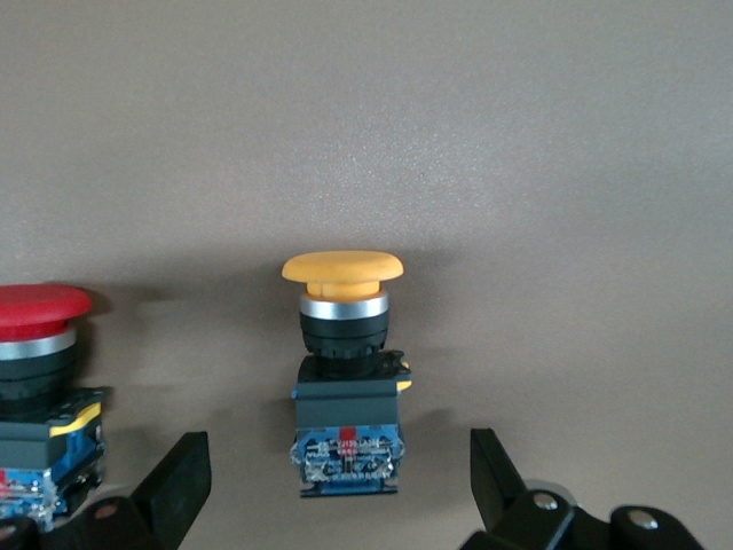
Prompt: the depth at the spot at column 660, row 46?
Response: 6.2 inches

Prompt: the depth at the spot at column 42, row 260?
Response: 6.1 inches

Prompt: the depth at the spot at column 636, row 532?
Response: 3.6 inches

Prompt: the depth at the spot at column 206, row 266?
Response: 6.2 inches

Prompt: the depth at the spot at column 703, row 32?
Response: 6.2 inches

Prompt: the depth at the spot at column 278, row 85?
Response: 6.0 inches

